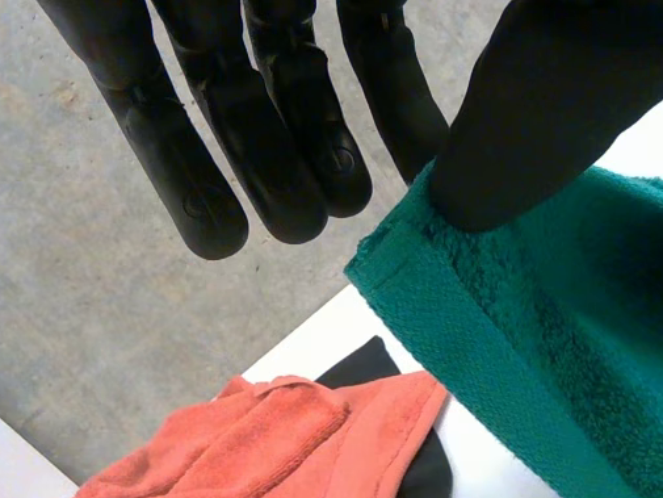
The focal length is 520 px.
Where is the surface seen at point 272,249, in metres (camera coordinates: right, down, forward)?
(-0.080, 0.000, 0.706)

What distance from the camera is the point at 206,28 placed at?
11.9 cm

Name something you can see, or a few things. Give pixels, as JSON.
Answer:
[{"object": "towel", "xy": [616, 337]}]

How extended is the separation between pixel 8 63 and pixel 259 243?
360 mm

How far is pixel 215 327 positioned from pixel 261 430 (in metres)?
0.32

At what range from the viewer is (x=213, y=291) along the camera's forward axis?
696mm

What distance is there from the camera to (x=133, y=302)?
2.218ft

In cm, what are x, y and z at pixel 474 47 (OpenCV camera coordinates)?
(20.6, -28.9, 72.9)

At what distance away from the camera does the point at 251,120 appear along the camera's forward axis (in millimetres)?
125

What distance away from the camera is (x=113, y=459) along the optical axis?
69.7cm

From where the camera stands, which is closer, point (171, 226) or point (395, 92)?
point (395, 92)

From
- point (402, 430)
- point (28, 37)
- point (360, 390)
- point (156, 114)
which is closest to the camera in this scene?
point (156, 114)

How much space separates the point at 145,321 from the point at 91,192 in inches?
6.94

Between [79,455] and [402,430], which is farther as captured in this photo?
[79,455]

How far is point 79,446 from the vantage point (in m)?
0.69

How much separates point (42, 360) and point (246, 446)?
0.40 meters

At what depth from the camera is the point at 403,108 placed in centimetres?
13.9

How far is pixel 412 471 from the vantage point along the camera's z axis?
30.5 cm
